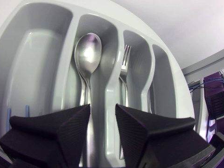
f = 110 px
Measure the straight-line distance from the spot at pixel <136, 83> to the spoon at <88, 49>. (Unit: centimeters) The straight-line distance between the spot at pixel <136, 83> and the spoon at <88, 49> is 9.6 cm.
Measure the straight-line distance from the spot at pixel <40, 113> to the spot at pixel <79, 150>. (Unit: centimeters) The straight-line distance between the spot at pixel <40, 113> and the spot at pixel <79, 150> is 7.2 cm.
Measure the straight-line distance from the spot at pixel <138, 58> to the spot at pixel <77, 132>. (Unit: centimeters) The straight-line distance between the spot at pixel <138, 58> and the spot at pixel <77, 132> is 16.0 cm.
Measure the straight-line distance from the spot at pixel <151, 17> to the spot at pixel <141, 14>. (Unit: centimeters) The straight-line distance between the spot at pixel <151, 17> and the spot at pixel <141, 14> is 4.8 cm.
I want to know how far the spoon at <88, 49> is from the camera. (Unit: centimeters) The distance between the camera and the spoon at <88, 49> comes out to 14.1 cm.
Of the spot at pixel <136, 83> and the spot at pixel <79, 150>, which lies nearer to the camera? Comparing the spot at pixel <136, 83> and the spot at pixel <79, 150>, the smaller distance from the camera belongs to the spot at pixel <79, 150>.
